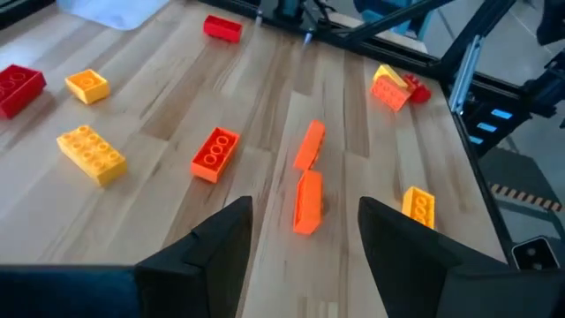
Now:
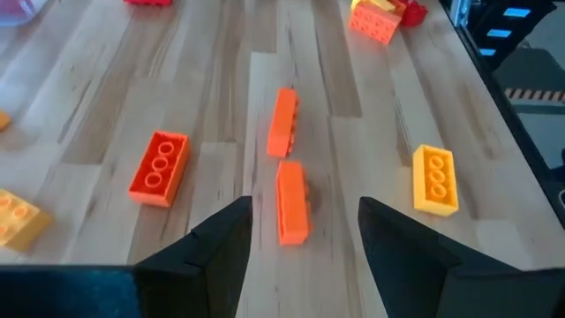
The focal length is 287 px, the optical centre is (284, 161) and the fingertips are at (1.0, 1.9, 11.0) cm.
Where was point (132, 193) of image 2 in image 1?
[194, 164]
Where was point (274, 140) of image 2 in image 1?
[303, 155]
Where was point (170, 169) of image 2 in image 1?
[223, 155]
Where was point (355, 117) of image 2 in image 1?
[364, 157]
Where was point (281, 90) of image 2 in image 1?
[314, 121]
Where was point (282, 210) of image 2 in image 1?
[299, 206]
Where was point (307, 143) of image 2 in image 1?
[325, 165]
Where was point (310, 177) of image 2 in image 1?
[323, 189]
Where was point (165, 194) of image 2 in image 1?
[217, 171]
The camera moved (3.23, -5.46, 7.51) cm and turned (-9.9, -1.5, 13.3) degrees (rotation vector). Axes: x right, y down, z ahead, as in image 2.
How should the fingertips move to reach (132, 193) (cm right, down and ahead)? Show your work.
In image 1: (194, 164)
Lens distortion: small
Without the rotation = (194, 164) rotated by (9.9, 1.5, -13.3) degrees = (199, 135)
Shift in x = 199 − 132 = 67 px
Pixels from centre = 199 − 284 = -85 px
Depth = (focal length × move right − pixels from centre × move ahead) / shift = (287 × 3.23 − (-85) × 7.51) / 67 = (927.01 − (-638.35)) / 67 = 1565.36 / 67 = 23.4 cm
Right of the camera = (x − centre x) × depth / focal length = (132 − 284) × 23.4 / 287 = -12.4 cm
Down from the camera = (y − centre y) × depth / focal length = (193 − 161) × 23.4 / 287 = 2.6 cm
Offset = (right, down, depth) − fingertips = (-12.4, 2.6, 23.4) − (1.0, 1.9, 11.0) = (-13.4, 0.7, 12.4) cm
Would the fingertips close on that exact spot? no
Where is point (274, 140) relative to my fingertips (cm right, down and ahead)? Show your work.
In image 1: (303, 155)
Lens distortion: small
Without the rotation = (303, 155) rotated by (9.9, 1.5, -13.3) degrees = (303, 100)
Shift in y = 100 − 140 = -40 px
Pixels from centre = 100 − 161 = -61 px
Depth = (focal length × move down − pixels from centre × move ahead) / shift = (287 × (-5.46) − (-61) × 7.51) / (-40) = (-1567.02 − (-458.11)) / (-40) = -1108.91 / (-40) = 27.7 cm
Right of the camera = (x − centre x) × depth / focal length = (274 − 284) × 27.7 / 287 = -1.0 cm
Down from the camera = (y − centre y) × depth / focal length = (140 − 161) × 27.7 / 287 = -2.0 cm
Offset = (right, down, depth) − fingertips = (-1.0, -2.0, 27.7) − (1.0, 1.9, 11.0) = (-2.0, -3.9, 16.7) cm
Would the fingertips close on that exact spot? no
